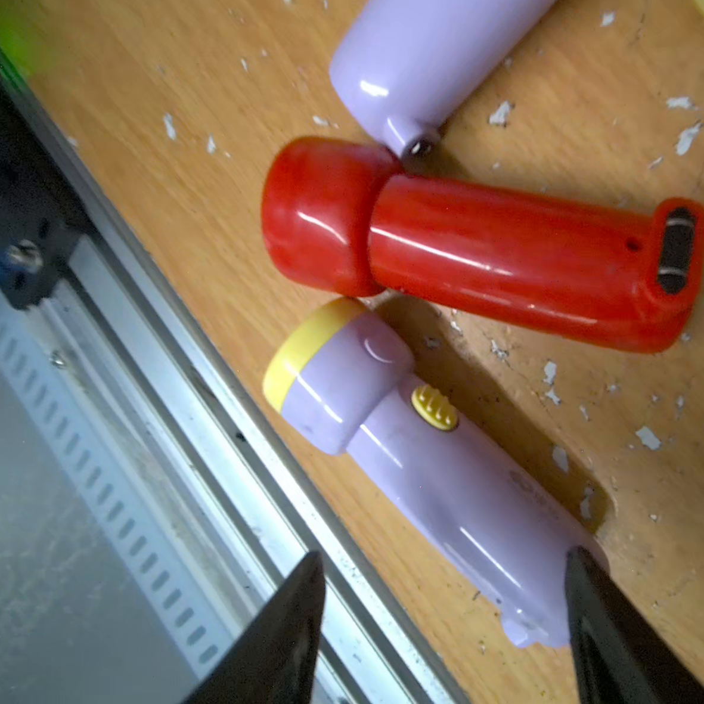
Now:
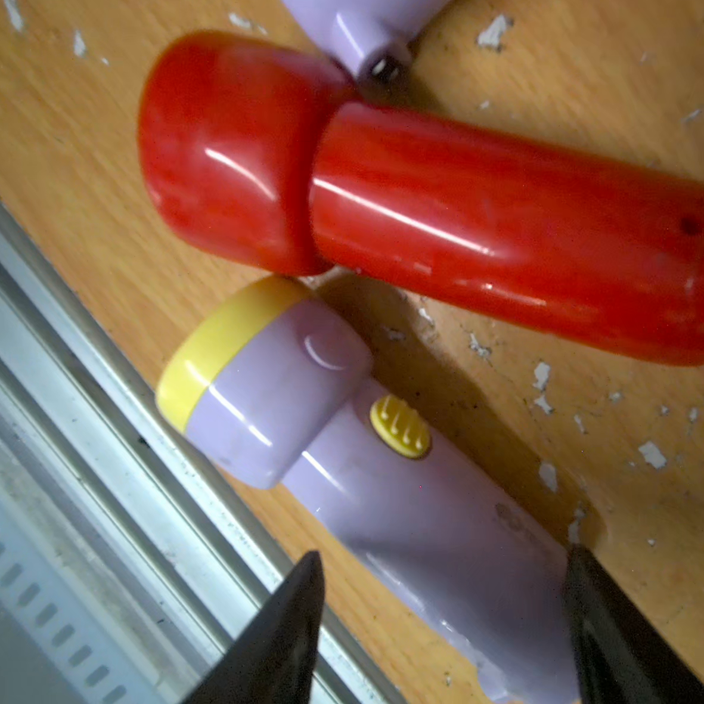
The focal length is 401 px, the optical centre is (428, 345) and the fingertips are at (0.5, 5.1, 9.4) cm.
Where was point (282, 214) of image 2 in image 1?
[351, 253]
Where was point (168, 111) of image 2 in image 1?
[279, 191]
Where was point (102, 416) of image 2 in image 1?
[212, 415]
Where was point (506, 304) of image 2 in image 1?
[507, 308]
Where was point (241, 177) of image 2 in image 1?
[324, 230]
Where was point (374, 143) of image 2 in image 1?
[412, 201]
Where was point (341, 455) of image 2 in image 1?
[389, 425]
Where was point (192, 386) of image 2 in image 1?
[286, 376]
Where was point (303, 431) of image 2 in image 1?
[362, 409]
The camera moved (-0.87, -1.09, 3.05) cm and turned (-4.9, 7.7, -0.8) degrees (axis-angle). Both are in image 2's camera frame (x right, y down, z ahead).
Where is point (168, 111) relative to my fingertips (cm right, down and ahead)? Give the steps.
In image 1: (279, 191)
Lens distortion: small
With the camera's turn undone = (279, 191) rotated by (4.9, -7.7, 0.8) degrees = (209, 136)
Disparity in x = 209 - 168 = 41 px
Pixels from centre = 209 - 428 = -219 px
Depth = (focal length * move right - pixels from centre * move ahead) / disparity = (401 * (-0.87) - (-219) * 3.05) / 41 = (-348.87 - (-667.95)) / 41 = 319.08 / 41 = 7.8 cm
Right of the camera ~ -5.1 cm
Down from the camera ~ -4.2 cm
Offset = (right, down, depth) - fingertips = (-5.1, -4.2, 7.8) - (0.5, 5.1, 9.4) = (-5.6, -9.3, -1.6) cm
Would the fingertips close on that exact spot? no
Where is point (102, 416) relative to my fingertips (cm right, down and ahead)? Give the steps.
In image 1: (212, 415)
Lens distortion: small
With the camera's turn undone = (212, 415) rotated by (4.9, -7.7, 0.8) degrees = (139, 381)
Disparity in x = 139 - 102 = 37 px
Pixels from centre = 139 - 428 = -289 px
Depth = (focal length * move right - pixels from centre * move ahead) / disparity = (401 * (-0.87) - (-289) * 3.05) / 37 = (-348.87 - (-881.45)) / 37 = 532.58 / 37 = 14.4 cm
Right of the camera = (x - centre x) * depth / focal length = (102 - 428) * 14.4 / 401 = -11.7 cm
Down from the camera = (y - centre y) * depth / focal length = (416 - 345) * 14.4 / 401 = 2.5 cm
Offset = (right, down, depth) - fingertips = (-11.7, 2.5, 14.4) - (0.5, 5.1, 9.4) = (-12.2, -2.6, 5.0) cm
Would the fingertips close on that exact spot? no
